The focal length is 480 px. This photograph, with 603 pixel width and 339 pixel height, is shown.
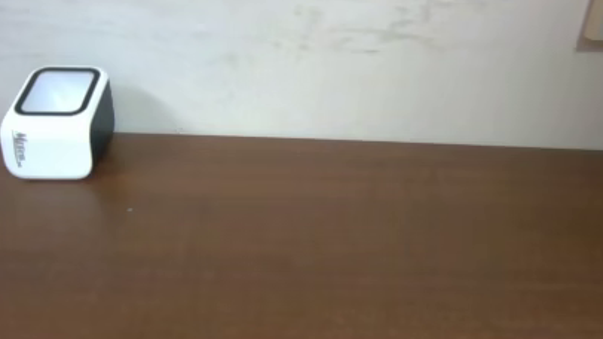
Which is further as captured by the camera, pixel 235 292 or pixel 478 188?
pixel 478 188

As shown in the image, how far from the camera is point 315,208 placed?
476 millimetres

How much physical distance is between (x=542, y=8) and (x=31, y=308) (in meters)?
0.603

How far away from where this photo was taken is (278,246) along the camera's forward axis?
0.419m

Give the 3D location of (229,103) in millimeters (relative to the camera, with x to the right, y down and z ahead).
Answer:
(-92, -84, 626)

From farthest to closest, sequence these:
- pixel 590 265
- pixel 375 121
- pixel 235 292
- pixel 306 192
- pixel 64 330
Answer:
pixel 375 121 → pixel 306 192 → pixel 590 265 → pixel 235 292 → pixel 64 330

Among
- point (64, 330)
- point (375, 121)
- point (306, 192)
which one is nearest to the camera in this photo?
point (64, 330)

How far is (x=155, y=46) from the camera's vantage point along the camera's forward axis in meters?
0.595

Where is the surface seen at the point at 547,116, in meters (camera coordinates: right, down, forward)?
(0.323, -0.069, 0.629)

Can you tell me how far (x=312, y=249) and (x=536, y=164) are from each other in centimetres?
33.6

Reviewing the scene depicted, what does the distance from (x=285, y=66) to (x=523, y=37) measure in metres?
0.290

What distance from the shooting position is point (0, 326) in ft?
1.068

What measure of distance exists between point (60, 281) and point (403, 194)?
331 mm

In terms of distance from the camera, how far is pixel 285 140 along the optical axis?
0.630 meters

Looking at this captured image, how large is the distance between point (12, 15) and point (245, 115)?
0.295m

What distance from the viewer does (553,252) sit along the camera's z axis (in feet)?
1.376

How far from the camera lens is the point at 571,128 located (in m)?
0.636

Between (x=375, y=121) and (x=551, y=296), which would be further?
(x=375, y=121)

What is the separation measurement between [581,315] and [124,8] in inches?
21.98

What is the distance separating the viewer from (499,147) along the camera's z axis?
0.630m

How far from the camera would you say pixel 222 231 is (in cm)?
43.7

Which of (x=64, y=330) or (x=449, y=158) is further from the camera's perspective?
(x=449, y=158)

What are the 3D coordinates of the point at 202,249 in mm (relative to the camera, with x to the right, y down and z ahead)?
(-84, 69, 412)
